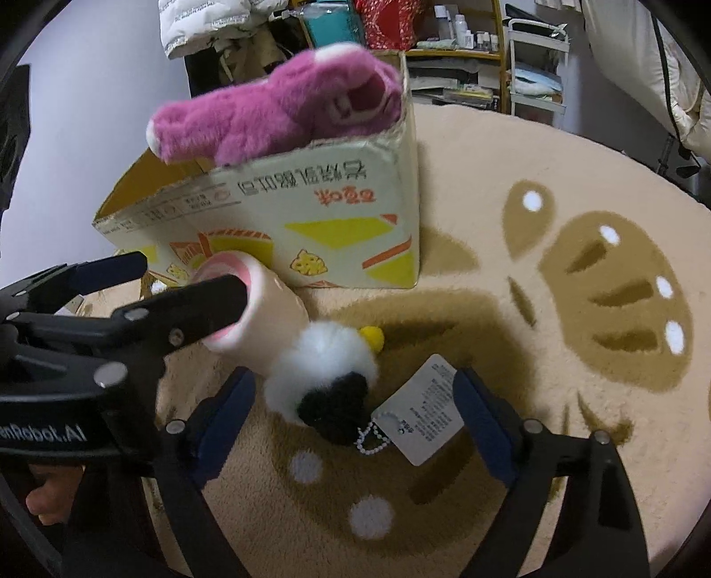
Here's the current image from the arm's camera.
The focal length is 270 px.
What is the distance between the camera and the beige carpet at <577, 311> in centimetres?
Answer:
13.3
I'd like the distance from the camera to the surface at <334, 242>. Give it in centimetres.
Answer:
14.1
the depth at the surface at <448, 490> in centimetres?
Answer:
11.0
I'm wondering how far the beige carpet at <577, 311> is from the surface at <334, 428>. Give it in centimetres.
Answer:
16.3
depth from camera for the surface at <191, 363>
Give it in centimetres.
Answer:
18.8
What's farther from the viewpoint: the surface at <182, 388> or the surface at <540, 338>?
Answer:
surface at <182, 388>
